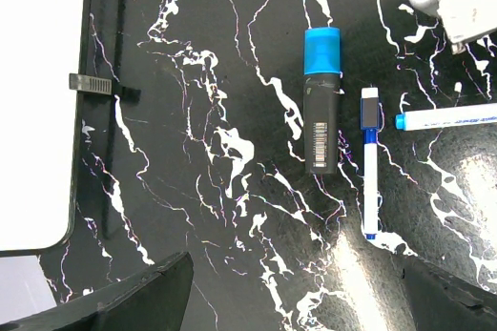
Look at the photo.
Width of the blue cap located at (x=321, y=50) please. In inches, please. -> Looks like 1.0 in.
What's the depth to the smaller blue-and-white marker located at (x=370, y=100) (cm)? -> Its depth is about 26.8 cm.
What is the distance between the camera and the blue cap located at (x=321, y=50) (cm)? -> 26.8 cm from the camera.
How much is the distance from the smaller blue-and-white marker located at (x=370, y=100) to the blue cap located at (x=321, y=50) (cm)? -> That's roughly 5.1 cm.
